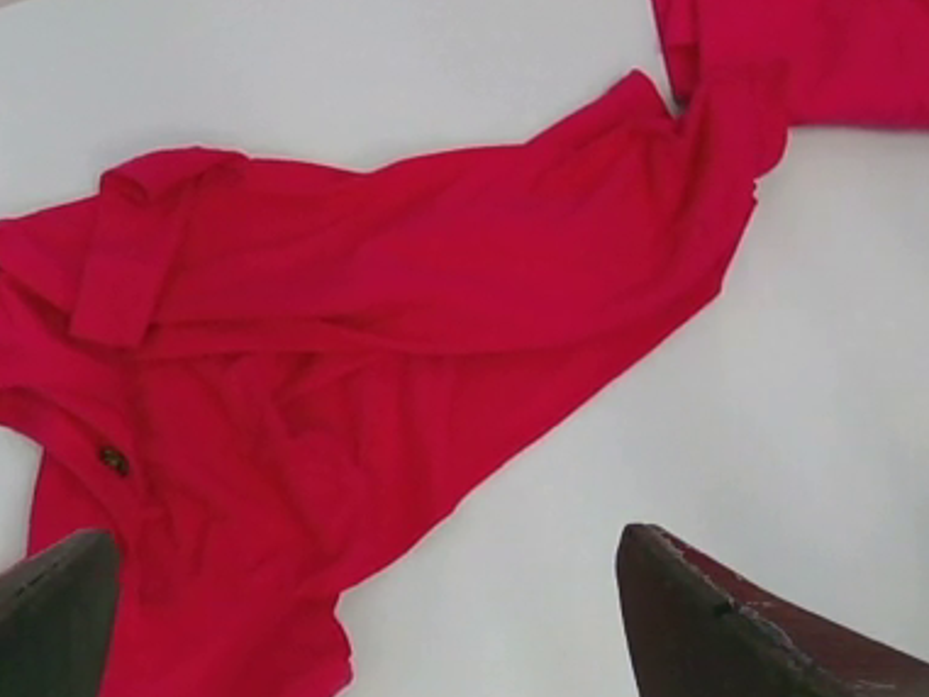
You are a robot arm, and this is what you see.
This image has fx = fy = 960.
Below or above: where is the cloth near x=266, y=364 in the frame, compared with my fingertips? above
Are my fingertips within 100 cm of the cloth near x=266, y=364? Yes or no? yes
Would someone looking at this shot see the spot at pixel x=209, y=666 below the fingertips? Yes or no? yes
